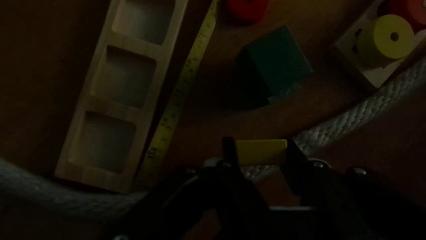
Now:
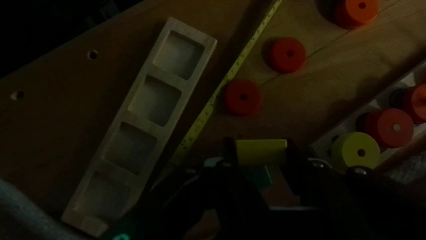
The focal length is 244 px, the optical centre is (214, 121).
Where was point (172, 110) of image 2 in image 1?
[167, 27]
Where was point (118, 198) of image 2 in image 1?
[122, 140]
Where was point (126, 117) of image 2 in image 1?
[112, 39]
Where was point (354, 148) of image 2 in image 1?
[387, 32]
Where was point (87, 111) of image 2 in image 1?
[59, 43]
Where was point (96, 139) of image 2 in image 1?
[78, 76]
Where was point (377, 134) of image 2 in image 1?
[407, 14]
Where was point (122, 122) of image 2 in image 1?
[108, 47]
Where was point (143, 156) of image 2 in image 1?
[143, 86]
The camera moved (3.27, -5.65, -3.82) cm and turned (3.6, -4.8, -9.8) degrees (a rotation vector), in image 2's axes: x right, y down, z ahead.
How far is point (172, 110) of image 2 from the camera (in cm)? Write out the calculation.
Same point in image 1: (167, 27)
Lens distortion: small
Without the rotation = (167, 27) rotated by (-3.6, 4.8, 9.8) degrees = (203, 40)
Disparity in y = 40 - 110 = -70 px
Pixels from centre = 40 - 121 = -81 px
Depth = (focal length * move down - pixels from centre * move ahead) / disparity = (244 * (-5.65) - (-81) * (-3.82)) / (-70) = (-1378.6 - 309.42) / (-70) = -1688.02 / (-70) = 24.1 cm
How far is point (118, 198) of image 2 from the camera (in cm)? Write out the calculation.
Same point in image 1: (122, 140)
Lens distortion: small
Without the rotation = (122, 140) rotated by (-3.6, 4.8, 9.8) degrees = (141, 141)
Disparity in y = 141 - 198 = -57 px
Pixels from centre = 141 - 121 = 20 px
Depth = (focal length * move down - pixels from centre * move ahead) / disparity = (244 * (-5.65) - 20 * (-3.82)) / (-57) = (-1378.6 - (-76.4)) / (-57) = -1302.2 / (-57) = 22.8 cm
